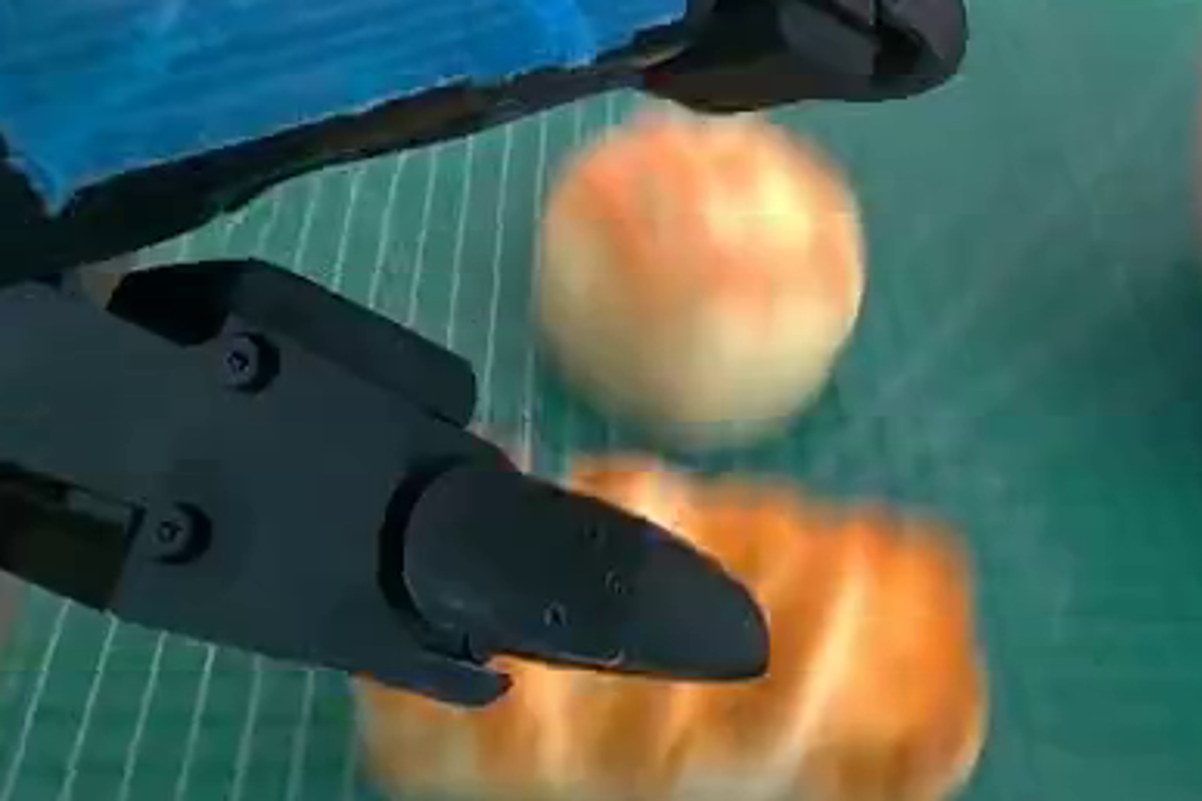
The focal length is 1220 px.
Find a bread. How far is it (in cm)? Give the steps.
Pixel: (703, 246)
Edges: (538, 279), (861, 279)
Apparent size = 861 - 538 = 323 px
Actual size ≈ 6.8 cm
Distance = focal length * actual size / apparent size = 1220 * 6.8 / 323 = 25.7 cm
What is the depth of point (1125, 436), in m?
0.291
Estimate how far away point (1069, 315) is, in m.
0.316
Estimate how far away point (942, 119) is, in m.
0.362
